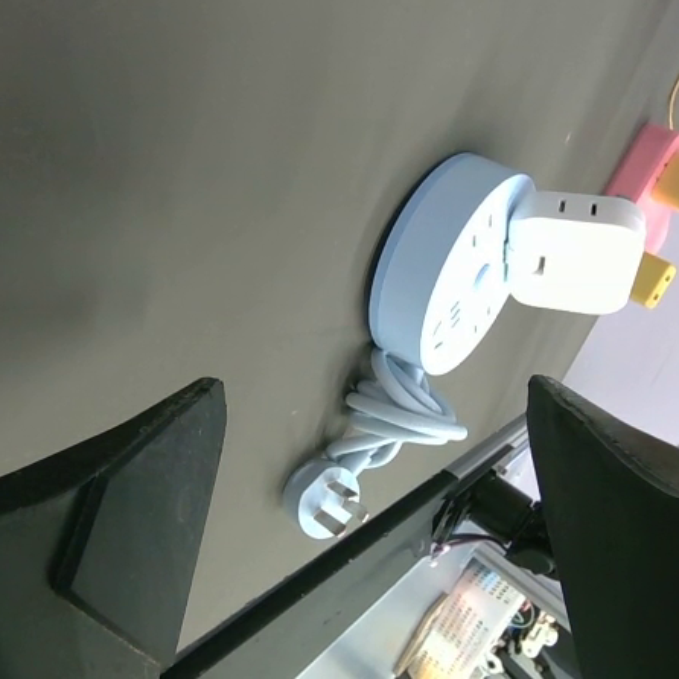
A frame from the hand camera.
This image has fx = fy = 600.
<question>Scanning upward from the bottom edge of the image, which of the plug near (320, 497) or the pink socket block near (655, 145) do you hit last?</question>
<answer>The pink socket block.</answer>
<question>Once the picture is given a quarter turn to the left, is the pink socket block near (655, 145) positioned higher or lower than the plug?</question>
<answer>Higher.</answer>
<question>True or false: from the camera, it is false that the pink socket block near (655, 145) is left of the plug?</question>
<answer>True.</answer>
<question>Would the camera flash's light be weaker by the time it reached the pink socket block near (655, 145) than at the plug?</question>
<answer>Yes.</answer>
